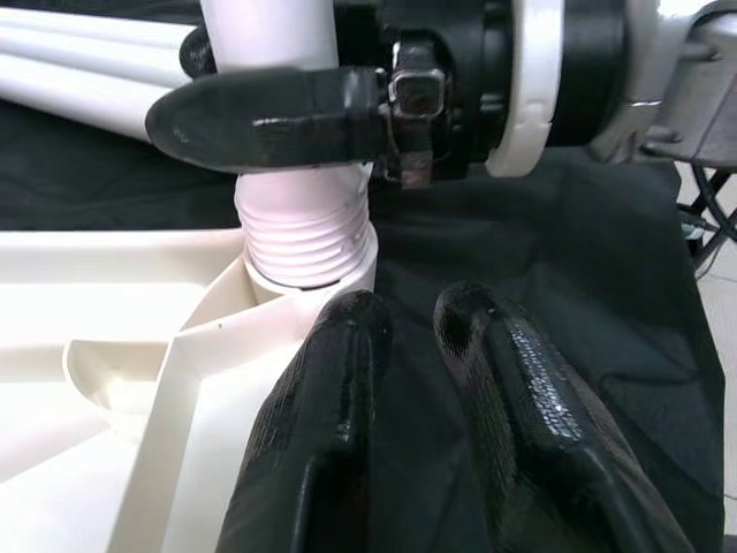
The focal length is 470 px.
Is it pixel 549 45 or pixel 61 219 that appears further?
pixel 61 219

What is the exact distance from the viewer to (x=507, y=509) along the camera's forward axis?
0.203 ft

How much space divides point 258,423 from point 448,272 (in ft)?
0.594

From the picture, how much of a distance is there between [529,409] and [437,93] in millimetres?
78

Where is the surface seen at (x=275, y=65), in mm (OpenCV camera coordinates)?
(-23, -51, 114)

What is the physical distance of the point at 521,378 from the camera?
6.5cm

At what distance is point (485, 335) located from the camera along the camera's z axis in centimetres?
7.4

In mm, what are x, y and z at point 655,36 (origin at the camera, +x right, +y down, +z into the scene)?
(65, -55, 107)

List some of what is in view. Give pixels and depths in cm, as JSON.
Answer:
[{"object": "corner socket", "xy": [271, 287], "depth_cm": 16.8}]

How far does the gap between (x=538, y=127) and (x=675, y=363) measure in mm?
152

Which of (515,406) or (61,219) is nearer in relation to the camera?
(515,406)

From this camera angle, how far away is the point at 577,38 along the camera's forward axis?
0.109 m

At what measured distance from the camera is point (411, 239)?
25.2cm

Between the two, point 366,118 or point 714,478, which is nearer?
point 366,118

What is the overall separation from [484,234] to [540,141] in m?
0.137

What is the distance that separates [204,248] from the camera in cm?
19.0

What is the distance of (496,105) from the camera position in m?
0.116

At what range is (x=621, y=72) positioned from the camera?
11.4 cm
